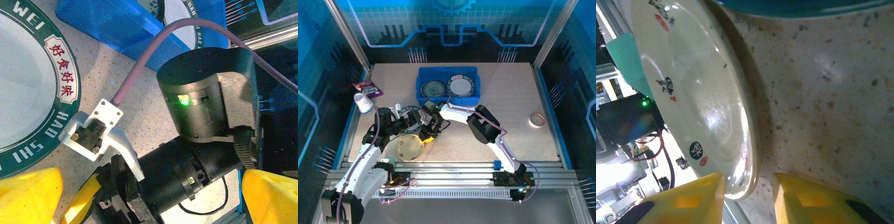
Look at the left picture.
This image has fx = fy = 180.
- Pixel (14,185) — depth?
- ~3 in
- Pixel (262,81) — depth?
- ~31 in
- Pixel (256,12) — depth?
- ~26 in
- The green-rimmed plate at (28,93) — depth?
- ~7 in
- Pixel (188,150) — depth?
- ~7 in
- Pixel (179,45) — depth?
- ~10 in
